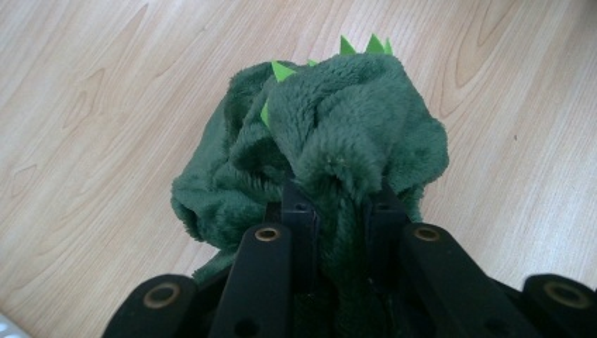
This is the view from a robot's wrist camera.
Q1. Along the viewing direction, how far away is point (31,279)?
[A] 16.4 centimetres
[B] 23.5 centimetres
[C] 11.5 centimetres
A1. B

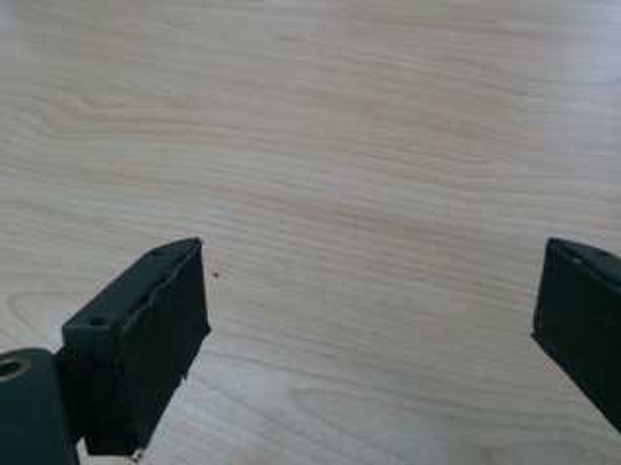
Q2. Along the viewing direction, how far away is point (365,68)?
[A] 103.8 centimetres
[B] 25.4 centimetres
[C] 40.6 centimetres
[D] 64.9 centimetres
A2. B

